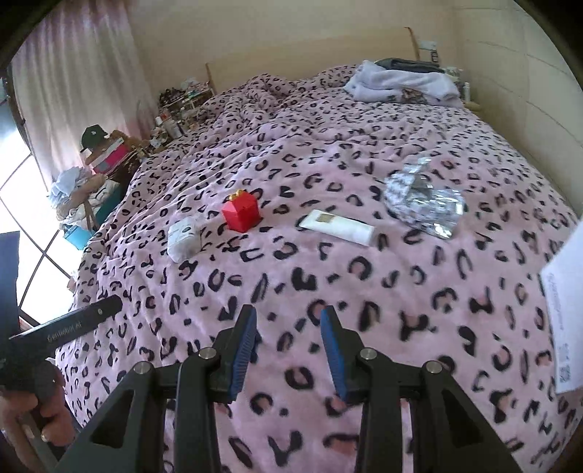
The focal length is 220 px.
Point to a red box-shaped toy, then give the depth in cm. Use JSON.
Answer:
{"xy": [241, 215], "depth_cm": 36.3}

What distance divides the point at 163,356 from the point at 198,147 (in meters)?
0.806

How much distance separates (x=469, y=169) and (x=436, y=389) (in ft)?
1.582

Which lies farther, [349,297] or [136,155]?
[136,155]

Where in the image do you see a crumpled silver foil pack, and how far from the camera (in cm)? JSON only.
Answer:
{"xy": [425, 200], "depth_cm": 25.2}

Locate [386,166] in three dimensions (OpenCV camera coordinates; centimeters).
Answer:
(19.6, -16.6, 38.6)

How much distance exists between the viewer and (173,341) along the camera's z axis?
0.942 feet

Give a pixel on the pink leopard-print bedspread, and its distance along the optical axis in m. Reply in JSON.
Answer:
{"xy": [328, 298], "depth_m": 0.259}

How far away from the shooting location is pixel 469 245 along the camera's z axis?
23.0 centimetres

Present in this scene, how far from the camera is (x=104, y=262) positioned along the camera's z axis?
45.8 cm

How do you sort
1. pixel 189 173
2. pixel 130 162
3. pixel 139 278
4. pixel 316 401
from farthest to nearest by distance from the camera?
pixel 130 162
pixel 189 173
pixel 139 278
pixel 316 401

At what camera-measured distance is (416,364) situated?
185mm

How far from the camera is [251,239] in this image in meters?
0.358

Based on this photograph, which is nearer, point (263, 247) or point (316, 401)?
point (316, 401)

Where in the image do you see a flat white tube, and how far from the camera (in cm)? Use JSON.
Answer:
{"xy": [337, 227], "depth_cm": 30.2}

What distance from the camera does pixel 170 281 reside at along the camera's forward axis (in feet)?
1.171

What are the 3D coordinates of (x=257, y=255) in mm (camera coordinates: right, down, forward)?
(-44, 6, 332)

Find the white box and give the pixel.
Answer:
[563, 309]

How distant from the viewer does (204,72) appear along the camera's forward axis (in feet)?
4.328

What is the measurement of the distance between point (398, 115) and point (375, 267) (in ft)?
2.070

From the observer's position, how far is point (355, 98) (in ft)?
2.445

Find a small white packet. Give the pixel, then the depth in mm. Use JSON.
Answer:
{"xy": [183, 238], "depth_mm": 369}

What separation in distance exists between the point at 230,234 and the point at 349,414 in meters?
0.330
